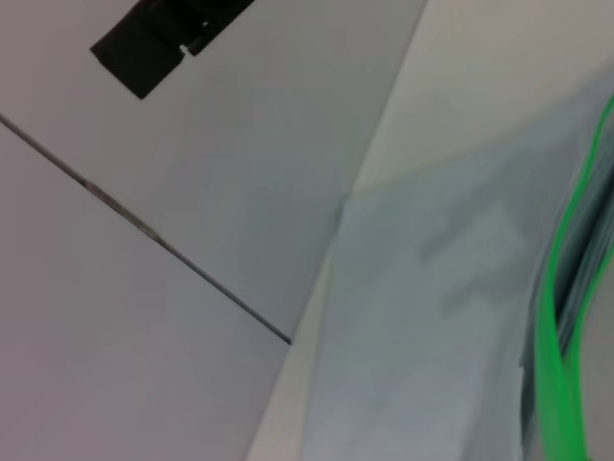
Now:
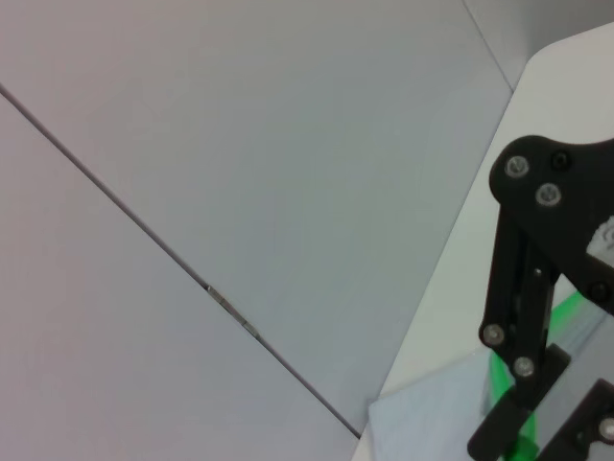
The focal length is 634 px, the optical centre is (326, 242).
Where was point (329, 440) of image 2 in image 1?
[256, 348]
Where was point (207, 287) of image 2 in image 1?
[84, 183]
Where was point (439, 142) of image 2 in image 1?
[363, 17]
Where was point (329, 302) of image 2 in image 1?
[244, 199]
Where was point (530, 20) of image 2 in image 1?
out of view
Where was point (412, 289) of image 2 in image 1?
[342, 182]
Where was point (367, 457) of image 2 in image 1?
[298, 362]
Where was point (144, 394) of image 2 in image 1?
[20, 310]
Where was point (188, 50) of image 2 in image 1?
out of view
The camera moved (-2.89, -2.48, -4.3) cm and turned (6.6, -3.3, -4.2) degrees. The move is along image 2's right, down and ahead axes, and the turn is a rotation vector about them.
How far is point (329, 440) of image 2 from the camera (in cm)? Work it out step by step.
Same point in image 1: (256, 348)
Lens distortion: small
Corrected for the turn = (256, 348) rotated by (-6.6, 3.3, 4.2) degrees = (281, 420)
Shift in x = 281 - 329 = -48 px
Pixels from centre = 281 - 326 = -45 px
Depth = (focal length * move right - pixels from centre * move ahead) / shift = (634 * (-2.89) - (-45) * (-4.3)) / (-48) = (-1832.26 - 193.5) / (-48) = -2025.76 / (-48) = 42.2 cm
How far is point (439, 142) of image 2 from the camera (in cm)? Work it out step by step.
Same point in image 1: (363, 17)
Lens distortion: small
Corrected for the turn = (363, 17) rotated by (-6.6, 3.3, 4.2) degrees = (411, 100)
Shift in y = 100 - 142 = -42 px
Pixels from centre = 100 - 242 = -142 px
Depth = (focal length * move down - pixels from centre * move ahead) / shift = (634 * (-2.48) - (-142) * (-4.3)) / (-42) = (-1572.32 - 610.6) / (-42) = -2182.92 / (-42) = 52.0 cm
